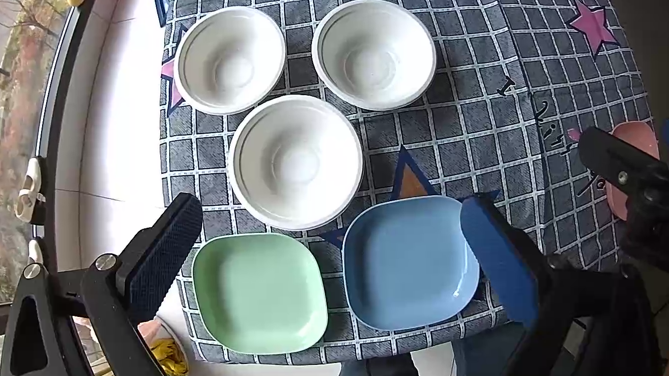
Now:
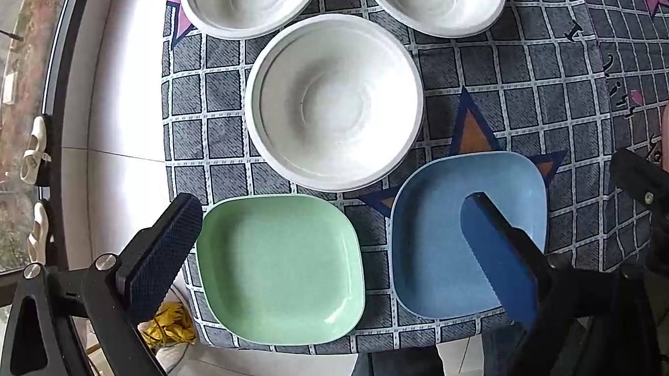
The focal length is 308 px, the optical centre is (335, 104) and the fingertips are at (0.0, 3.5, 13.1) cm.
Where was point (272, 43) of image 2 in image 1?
[247, 118]
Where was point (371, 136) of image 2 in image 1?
[325, 187]
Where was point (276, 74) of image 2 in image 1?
[251, 142]
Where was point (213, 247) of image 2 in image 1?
[206, 277]
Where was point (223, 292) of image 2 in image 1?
[215, 313]
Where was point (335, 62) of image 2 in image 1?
[296, 132]
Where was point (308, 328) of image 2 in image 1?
[283, 340]
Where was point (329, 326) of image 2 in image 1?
[300, 339]
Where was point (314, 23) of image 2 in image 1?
[279, 103]
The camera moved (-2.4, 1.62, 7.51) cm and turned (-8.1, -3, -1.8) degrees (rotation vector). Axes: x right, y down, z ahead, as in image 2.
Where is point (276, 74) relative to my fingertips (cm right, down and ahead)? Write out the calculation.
Match in image 1: (251, 142)
Lens distortion: small
Without the rotation = (251, 142) rotated by (8.1, 3, 1.8) degrees = (268, 96)
Disparity in y = 96 - 74 = 22 px
Pixels from centre = 96 - 104 = -8 px
Depth = (focal length * move down - pixels from centre * move ahead) / disparity = (308 * 1.62 - (-8) * 7.51) / 22 = (498.96 - (-60.08)) / 22 = 559.04 / 22 = 25.4 cm
Right of the camera = (x - centre x) * depth / focal length = (276 - 335) * 25.4 / 308 = -4.9 cm
Down from the camera = (y - centre y) * depth / focal length = (74 - 104) * 25.4 / 308 = -2.5 cm
From the fingertips = (right, down, depth) - fingertips = (-4.9, -2.5, 25.4) - (0.0, 3.5, 13.1) = (-4.9, -6.0, 12.3) cm
Would the fingertips close on that exact spot? no
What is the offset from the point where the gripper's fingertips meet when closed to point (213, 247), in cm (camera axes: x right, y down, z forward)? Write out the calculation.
Match in image 1: (206, 277)
Lens distortion: too large to triangulate
Depth by eye: about 24.8 cm
Right of the camera: about -11.4 cm
Down from the camera: about 13.2 cm
From the fingertips = (right, down, depth) - fingertips = (-11.4, 13.2, 24.8) - (0.0, 3.5, 13.1) = (-11.4, 9.7, 11.7) cm
Would the fingertips close on that exact spot? no
